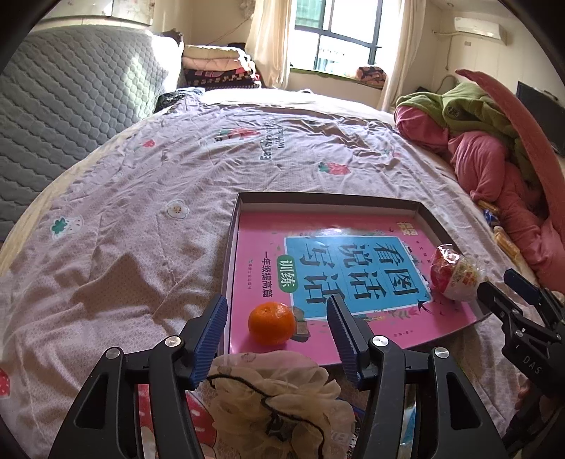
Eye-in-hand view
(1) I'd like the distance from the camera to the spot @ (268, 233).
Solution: Roughly 10.8 inches.
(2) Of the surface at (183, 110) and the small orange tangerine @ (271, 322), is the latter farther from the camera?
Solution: nope
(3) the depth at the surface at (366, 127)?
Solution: Its depth is about 27.9 inches.
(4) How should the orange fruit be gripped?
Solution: Gently, without squeezing it hard
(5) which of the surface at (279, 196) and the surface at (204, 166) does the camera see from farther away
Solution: The surface at (204, 166) is farther.
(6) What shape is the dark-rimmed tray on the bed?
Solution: The tray is rectangular with rounded corners.
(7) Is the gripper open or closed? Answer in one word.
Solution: Open
